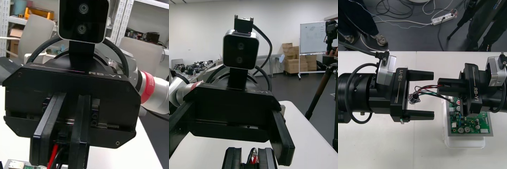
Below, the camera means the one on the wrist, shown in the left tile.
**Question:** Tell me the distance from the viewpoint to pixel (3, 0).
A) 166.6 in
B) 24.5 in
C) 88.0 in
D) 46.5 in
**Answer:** C

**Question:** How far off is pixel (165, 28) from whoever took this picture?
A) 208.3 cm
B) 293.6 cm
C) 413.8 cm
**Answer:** B

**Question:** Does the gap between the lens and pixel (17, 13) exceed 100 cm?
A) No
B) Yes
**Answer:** B

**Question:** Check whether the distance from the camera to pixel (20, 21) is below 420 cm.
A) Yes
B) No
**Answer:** A

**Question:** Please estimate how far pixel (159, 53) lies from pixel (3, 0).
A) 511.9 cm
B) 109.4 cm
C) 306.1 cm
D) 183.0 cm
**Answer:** D

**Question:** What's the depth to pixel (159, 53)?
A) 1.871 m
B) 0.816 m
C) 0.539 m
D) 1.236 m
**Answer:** A

